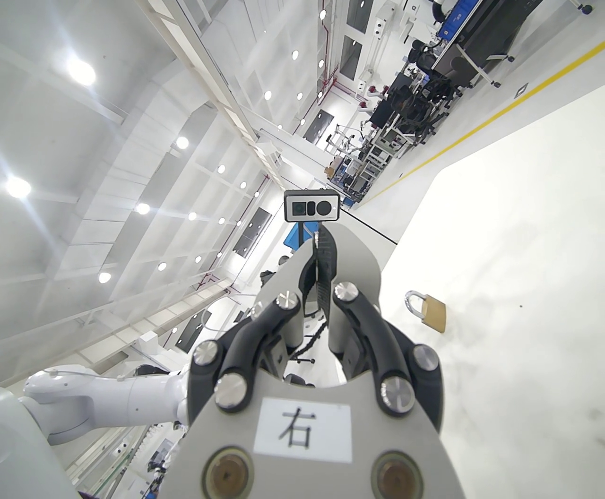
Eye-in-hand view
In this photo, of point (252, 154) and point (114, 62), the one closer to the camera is point (114, 62).
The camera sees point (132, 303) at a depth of 4.80 m.
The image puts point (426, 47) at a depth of 3.50 m.
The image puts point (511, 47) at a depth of 2.54 m.
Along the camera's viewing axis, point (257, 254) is 6.66 m out.
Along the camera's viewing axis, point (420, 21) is 3.39 m out.
